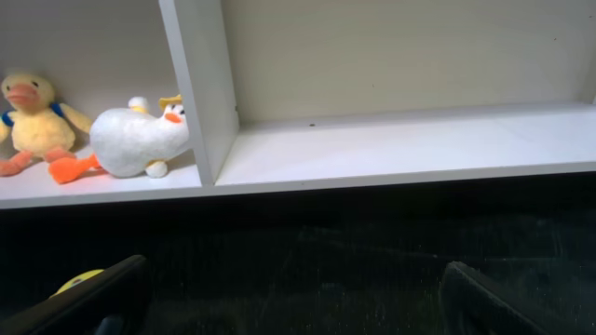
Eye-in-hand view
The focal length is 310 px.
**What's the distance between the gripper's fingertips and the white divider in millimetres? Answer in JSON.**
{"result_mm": 242}

